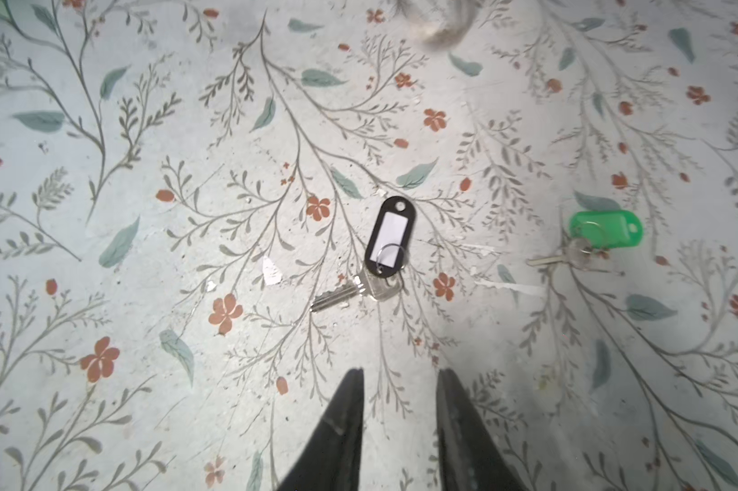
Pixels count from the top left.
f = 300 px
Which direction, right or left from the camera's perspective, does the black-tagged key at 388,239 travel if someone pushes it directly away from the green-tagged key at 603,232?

left

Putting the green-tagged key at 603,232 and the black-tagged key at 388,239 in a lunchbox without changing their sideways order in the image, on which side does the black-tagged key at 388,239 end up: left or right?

left

